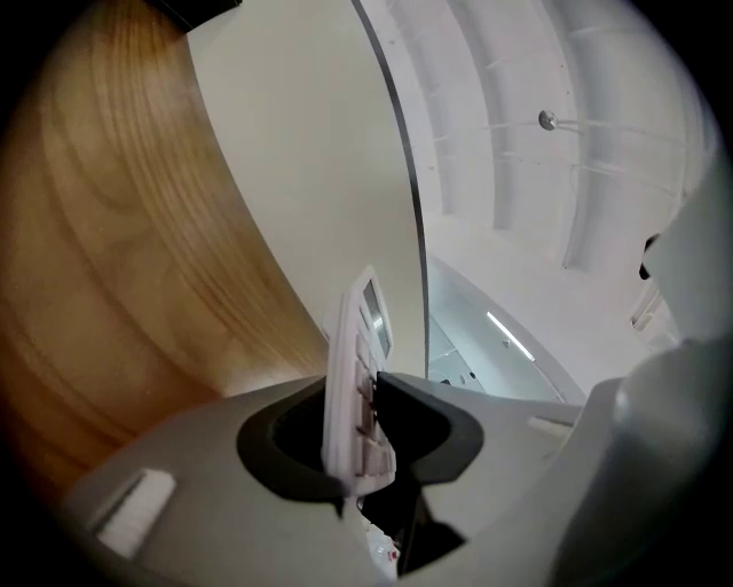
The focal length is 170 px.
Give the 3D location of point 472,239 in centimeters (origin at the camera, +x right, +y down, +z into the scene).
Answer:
(175.0, -85.1, 253.8)

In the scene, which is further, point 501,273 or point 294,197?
point 501,273

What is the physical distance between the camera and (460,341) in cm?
326.3

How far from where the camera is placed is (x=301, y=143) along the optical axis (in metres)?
0.182

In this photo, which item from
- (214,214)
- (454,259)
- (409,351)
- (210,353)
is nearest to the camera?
(210,353)

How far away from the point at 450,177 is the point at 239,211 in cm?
390.5

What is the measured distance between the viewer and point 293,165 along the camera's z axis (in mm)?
196

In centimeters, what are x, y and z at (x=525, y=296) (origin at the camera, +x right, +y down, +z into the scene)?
(184.8, 6.9, 160.0)

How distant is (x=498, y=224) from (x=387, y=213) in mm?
3298

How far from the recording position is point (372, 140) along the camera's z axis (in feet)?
0.652

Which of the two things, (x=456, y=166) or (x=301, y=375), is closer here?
(x=301, y=375)

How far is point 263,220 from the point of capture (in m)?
0.226

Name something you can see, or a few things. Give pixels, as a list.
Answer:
- calculator [357, 343]

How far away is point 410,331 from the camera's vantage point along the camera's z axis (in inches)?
17.86

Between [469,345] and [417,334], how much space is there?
3360 mm

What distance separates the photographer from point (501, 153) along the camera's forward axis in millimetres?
1776

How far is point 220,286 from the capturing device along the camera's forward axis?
0.432 feet

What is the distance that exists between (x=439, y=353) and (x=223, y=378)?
152.26 inches
